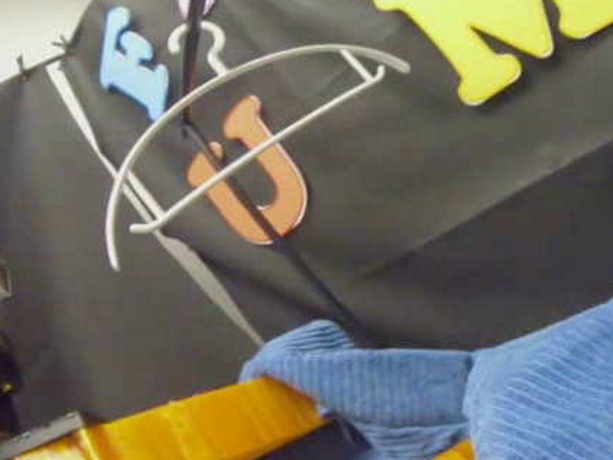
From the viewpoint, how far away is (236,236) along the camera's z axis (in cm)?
112.3

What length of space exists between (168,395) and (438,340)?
2.074 ft

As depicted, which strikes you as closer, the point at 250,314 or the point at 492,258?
the point at 492,258

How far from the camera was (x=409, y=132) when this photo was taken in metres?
0.765

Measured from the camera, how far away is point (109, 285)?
0.908 metres

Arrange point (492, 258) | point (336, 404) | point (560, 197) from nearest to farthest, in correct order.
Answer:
point (336, 404) < point (560, 197) < point (492, 258)

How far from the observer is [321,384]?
16.0 cm

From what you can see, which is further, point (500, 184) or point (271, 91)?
point (271, 91)

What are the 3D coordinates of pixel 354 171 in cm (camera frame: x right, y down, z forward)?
(8.7, -12.2, 85.1)

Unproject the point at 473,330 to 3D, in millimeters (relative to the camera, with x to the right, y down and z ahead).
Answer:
(335, 236, 881)

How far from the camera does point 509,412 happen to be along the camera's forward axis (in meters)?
0.099

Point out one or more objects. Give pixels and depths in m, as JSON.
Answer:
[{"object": "garment", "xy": [609, 420], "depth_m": 0.083}]

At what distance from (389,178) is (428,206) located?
0.091m

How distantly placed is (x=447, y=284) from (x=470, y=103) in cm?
39.3

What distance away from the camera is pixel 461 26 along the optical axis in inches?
25.10

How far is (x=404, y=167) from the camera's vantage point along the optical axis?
794 mm

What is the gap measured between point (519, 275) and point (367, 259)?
30.5cm

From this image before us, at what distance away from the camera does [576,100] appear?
0.588 m
